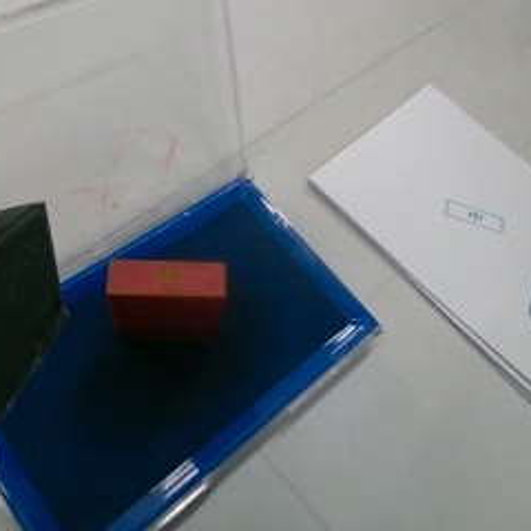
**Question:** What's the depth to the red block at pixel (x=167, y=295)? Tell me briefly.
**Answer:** Depth: 14.1 centimeters.

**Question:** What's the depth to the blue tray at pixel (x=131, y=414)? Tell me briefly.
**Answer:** Depth: 15.5 centimeters.

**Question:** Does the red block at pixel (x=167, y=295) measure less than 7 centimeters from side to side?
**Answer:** yes

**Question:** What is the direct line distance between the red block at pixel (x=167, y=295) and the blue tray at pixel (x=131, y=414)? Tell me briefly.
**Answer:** Roughly 4.4 centimeters.

